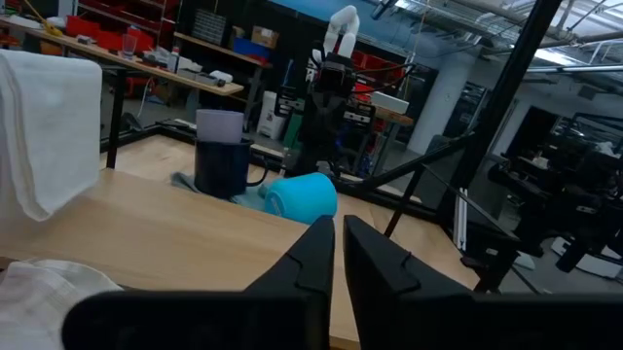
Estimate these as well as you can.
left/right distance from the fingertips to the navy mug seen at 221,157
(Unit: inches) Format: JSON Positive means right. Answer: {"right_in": -6.3}
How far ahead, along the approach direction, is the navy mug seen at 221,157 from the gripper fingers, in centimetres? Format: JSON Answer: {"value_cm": 39.1}
